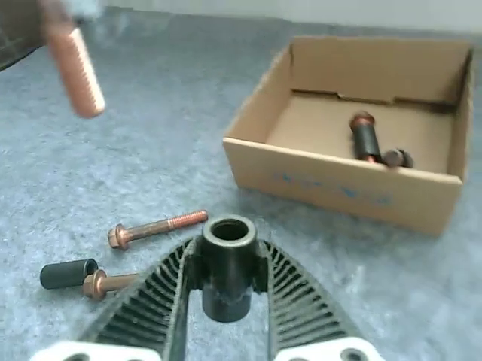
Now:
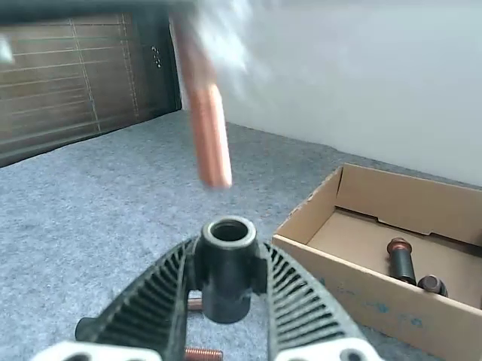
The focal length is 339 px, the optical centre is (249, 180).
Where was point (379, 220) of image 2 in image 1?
[340, 95]
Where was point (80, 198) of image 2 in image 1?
[16, 139]
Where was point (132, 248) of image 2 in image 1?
[83, 182]
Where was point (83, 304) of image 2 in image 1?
[46, 250]
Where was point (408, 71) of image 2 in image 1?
out of view
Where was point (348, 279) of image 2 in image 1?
[308, 171]
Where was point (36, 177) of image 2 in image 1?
out of view
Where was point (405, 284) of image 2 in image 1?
[369, 165]
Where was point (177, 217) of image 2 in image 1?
[126, 139]
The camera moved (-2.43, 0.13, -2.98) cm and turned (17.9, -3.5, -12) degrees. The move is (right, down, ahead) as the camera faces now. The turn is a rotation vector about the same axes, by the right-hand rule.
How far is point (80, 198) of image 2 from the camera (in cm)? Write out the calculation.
Same point in image 1: (16, 139)
Lens distortion: small
Without the rotation = (16, 139) rotated by (-17.9, 3.5, 12) degrees = (49, 201)
Disparity in x = 49 − 80 = -31 px
Pixels from centre = 49 − 249 = -200 px
Depth = (focal length × move right − pixels from centre × move ahead) ÷ disparity = (339 × (-2.43) − (-200) × (-2.98)) ÷ (-31) = (-823.77 − 596) ÷ (-31) = -1419.77 ÷ (-31) = 45.8 cm
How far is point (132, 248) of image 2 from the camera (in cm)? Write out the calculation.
Same point in image 1: (83, 182)
Lens distortion: small
Without the rotation = (83, 182) rotated by (-17.9, 3.5, 12) degrees = (95, 256)
Disparity in x = 95 − 132 = -37 px
Pixels from centre = 95 − 249 = -154 px
Depth = (focal length × move right − pixels from centre × move ahead) ÷ disparity = (339 × (-2.43) − (-154) × (-2.98)) ÷ (-37) = (-823.77 − 458.92) ÷ (-37) = -1282.69 ÷ (-37) = 34.7 cm
